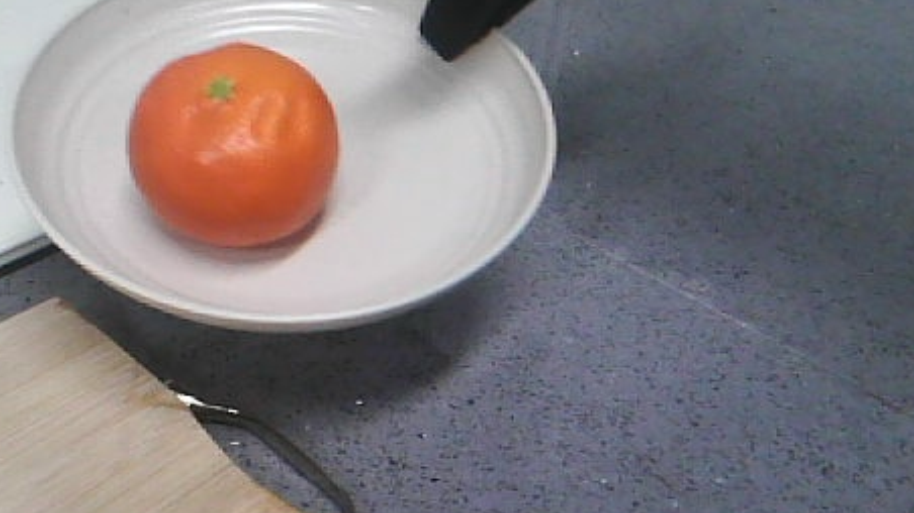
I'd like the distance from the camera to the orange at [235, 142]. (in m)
0.329

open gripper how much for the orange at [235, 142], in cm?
7.2

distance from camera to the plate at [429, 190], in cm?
38.5

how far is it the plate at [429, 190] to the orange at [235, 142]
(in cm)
8.7

